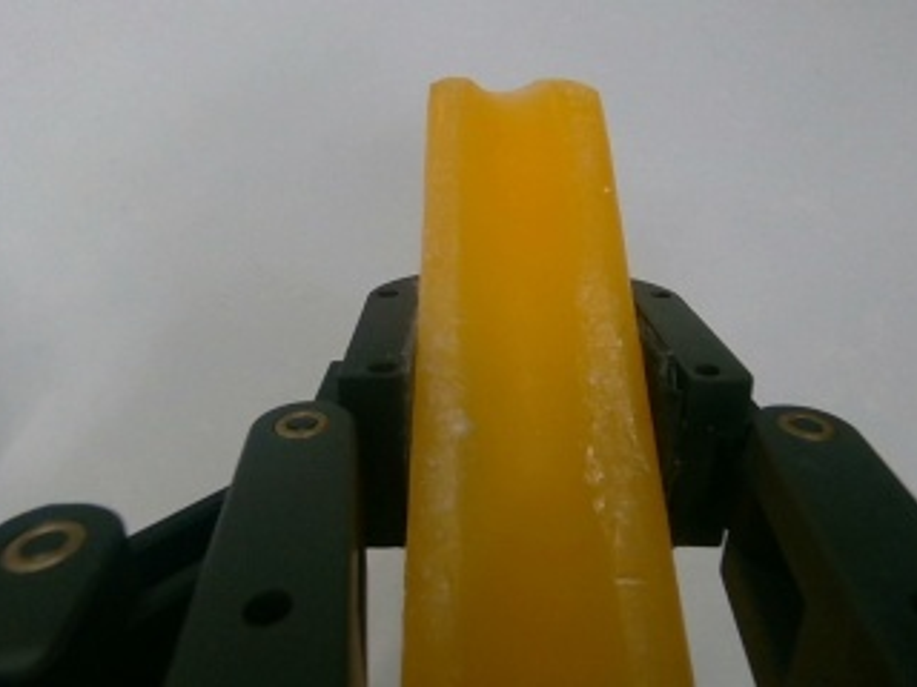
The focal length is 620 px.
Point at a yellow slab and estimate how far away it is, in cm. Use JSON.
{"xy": [531, 430], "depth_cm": 8.0}
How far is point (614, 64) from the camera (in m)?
0.22
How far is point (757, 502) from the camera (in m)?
0.08
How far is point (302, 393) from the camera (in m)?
0.19
